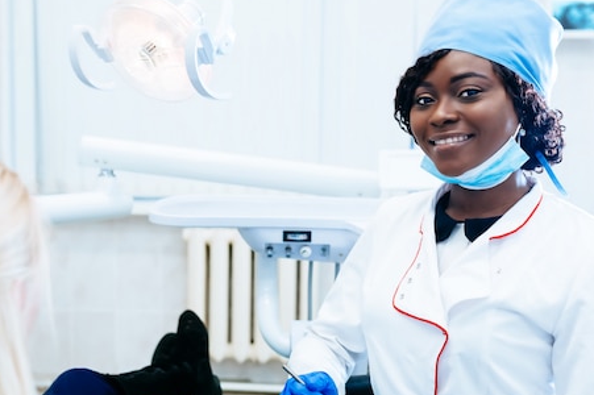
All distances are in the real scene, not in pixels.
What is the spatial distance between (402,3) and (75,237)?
1.61 meters

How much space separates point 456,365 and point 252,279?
1.99m

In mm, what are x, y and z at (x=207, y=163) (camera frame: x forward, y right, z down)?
(1491, -179, -67)

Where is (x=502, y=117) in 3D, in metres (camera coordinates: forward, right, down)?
(1.11, 0.30, -0.12)

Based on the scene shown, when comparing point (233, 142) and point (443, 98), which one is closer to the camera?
point (443, 98)

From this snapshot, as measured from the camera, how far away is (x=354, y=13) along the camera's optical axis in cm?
290

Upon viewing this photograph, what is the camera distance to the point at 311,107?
2.93 meters

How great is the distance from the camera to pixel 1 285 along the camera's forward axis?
599mm

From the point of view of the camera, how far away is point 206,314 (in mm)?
3040

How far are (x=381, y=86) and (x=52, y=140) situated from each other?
1324 mm

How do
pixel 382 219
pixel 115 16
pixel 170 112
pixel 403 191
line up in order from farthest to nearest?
pixel 170 112, pixel 403 191, pixel 382 219, pixel 115 16

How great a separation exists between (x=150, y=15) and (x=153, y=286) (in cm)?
219

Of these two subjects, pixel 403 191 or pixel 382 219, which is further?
pixel 403 191

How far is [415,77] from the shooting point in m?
1.18

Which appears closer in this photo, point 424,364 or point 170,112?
point 424,364

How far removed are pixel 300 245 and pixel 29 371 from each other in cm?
102

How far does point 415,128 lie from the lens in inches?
46.2

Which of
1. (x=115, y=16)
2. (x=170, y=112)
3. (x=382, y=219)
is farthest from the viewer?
(x=170, y=112)

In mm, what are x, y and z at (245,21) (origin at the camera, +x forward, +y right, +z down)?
(2893, -199, -681)

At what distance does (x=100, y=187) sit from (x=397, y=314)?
0.69 metres

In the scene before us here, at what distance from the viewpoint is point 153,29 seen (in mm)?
1025

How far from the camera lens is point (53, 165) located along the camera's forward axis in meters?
2.96

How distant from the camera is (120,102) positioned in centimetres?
293
